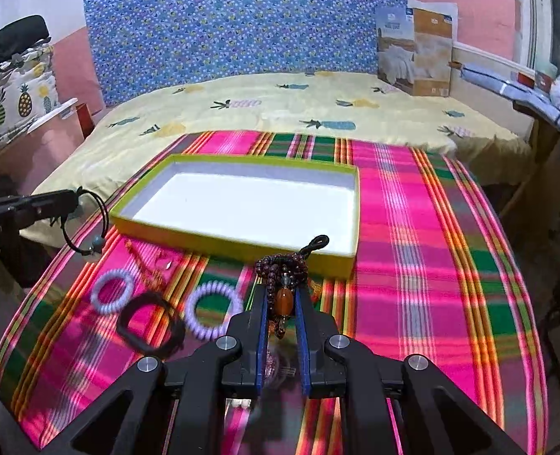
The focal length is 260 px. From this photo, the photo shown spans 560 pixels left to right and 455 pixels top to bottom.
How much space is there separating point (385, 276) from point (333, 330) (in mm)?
165

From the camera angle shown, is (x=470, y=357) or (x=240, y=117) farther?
(x=240, y=117)

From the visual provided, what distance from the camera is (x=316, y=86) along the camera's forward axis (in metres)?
1.126

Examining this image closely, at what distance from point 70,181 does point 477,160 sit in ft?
4.173

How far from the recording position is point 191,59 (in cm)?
115.9

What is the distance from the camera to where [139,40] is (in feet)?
3.247

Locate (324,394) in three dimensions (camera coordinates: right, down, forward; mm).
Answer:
(13, 47, 61)

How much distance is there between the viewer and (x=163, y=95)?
113.1 cm

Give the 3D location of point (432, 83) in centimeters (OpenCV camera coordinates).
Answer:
(85.3, -80.9, 107.8)

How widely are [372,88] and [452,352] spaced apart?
1.381 m

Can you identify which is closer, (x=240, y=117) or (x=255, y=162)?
(x=255, y=162)

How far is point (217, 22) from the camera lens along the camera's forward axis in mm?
1040

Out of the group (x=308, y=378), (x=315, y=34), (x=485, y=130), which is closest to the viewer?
(x=308, y=378)

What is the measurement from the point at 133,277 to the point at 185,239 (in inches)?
2.80

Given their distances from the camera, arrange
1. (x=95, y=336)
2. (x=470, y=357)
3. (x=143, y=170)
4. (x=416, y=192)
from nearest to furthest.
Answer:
(x=470, y=357) → (x=95, y=336) → (x=416, y=192) → (x=143, y=170)

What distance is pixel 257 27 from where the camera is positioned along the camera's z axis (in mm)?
1103

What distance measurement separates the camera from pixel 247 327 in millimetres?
83

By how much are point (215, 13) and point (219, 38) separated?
0.162 meters

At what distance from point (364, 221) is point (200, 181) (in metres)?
0.233

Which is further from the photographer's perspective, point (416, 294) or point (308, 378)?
point (416, 294)

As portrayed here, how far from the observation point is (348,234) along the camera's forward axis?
0.878 feet

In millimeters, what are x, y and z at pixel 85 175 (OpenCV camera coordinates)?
(-542, -144, 552)

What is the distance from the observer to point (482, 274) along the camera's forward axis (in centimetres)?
21.2
